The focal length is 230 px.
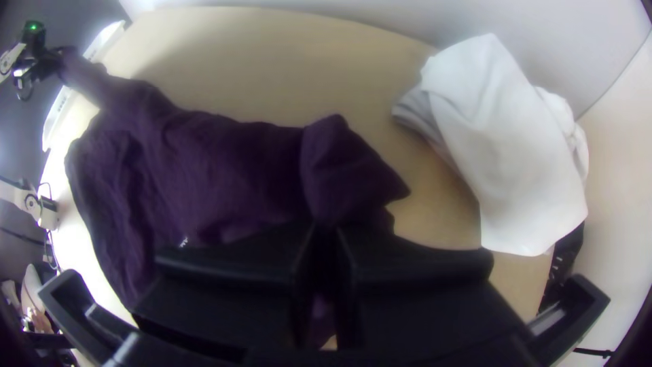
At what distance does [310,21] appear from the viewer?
1.231 feet

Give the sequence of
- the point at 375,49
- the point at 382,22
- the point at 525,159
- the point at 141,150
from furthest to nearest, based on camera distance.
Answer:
the point at 382,22, the point at 375,49, the point at 141,150, the point at 525,159

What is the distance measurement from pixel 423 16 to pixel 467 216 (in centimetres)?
44.2

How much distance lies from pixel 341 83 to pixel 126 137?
0.339m

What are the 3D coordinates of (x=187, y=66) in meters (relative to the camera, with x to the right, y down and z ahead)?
(-0.259, -0.165, 0.355)

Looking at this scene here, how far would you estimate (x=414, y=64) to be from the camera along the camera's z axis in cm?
32.4

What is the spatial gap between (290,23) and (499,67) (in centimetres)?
35.1

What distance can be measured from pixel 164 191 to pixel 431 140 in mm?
337

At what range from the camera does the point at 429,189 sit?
0.825ft

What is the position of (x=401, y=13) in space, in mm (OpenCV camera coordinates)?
(171, -324, 440)

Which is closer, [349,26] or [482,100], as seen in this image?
[482,100]

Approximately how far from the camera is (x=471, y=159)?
0.216 m

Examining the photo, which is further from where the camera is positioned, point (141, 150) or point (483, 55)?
point (141, 150)

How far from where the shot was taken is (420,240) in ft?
0.758

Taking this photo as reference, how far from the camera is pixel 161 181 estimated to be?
0.787 ft

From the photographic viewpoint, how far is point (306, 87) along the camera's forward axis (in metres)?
0.314

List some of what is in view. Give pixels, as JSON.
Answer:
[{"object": "shirt", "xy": [225, 170]}]

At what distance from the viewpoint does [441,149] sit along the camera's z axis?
0.255 meters
